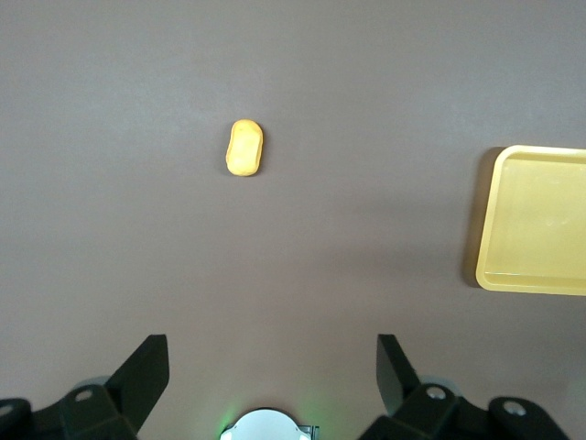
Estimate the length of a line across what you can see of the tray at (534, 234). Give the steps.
Physical size ≈ 25.9 cm
Edge pixels: (530, 291), (538, 147)
Apparent size = √((538 - 530)² + (291 - 147)²) = 144 px
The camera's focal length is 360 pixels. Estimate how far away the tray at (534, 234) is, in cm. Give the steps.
Depth = focal length × physical size / apparent size = 360 × 25.9 / 144 = 64.8 cm
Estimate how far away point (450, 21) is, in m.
0.576
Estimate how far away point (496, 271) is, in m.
0.658
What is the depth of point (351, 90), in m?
0.599
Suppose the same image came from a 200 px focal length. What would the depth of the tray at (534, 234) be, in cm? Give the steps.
Depth = focal length × physical size / apparent size = 200 × 25.9 / 144 = 36.0 cm
